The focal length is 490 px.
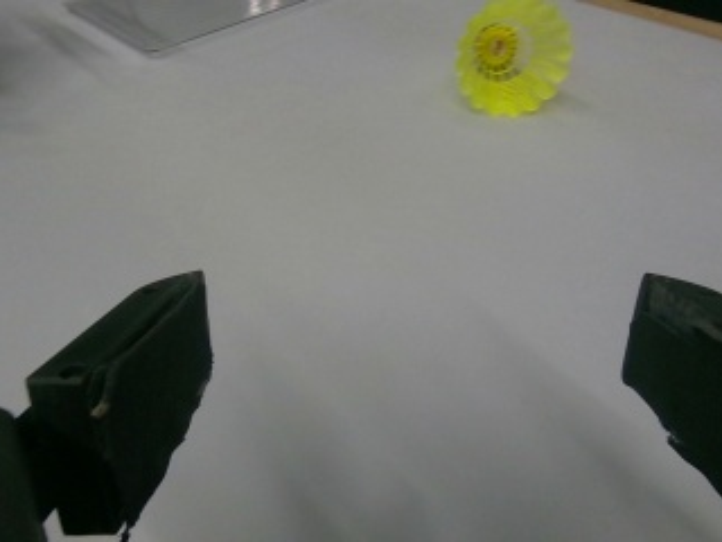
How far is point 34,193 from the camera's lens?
0.251 metres

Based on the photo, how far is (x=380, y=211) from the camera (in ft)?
0.765

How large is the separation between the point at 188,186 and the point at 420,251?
12.5 centimetres

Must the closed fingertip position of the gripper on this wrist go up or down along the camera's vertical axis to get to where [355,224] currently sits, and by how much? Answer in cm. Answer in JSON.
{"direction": "up", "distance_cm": 2.8}

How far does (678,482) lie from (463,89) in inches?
8.93

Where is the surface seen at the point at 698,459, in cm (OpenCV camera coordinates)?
(5.2, 2.9, 7.5)

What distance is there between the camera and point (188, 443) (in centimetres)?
15.9

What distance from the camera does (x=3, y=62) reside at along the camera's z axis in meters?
0.358

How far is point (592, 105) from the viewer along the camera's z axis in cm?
29.5

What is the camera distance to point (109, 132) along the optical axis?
0.288 meters

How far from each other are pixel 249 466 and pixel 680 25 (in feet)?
1.444

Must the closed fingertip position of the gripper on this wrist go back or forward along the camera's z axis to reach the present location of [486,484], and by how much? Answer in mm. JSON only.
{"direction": "forward", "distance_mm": 34}

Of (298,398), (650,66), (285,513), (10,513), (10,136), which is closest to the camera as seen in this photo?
(10,513)

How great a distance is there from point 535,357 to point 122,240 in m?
0.184

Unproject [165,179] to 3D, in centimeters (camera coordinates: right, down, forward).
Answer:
(-10.1, -4.8, 25.5)

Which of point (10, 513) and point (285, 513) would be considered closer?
point (10, 513)

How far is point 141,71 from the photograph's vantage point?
13.39 inches

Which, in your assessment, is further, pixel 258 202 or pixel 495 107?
pixel 495 107

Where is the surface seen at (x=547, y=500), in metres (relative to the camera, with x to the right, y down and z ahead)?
(0.055, 0.067, 0.142)

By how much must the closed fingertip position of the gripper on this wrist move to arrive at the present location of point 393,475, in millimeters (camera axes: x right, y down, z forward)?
(0, 56, 37)

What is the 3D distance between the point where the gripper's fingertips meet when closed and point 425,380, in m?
0.068

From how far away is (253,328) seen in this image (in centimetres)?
18.9

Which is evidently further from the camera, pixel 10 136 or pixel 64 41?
pixel 64 41

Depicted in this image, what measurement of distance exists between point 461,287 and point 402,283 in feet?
0.078

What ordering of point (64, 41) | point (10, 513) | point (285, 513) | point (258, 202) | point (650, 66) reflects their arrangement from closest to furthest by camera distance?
1. point (10, 513)
2. point (285, 513)
3. point (258, 202)
4. point (650, 66)
5. point (64, 41)

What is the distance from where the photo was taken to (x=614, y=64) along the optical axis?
13.03 inches

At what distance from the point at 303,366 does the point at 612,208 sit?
162mm
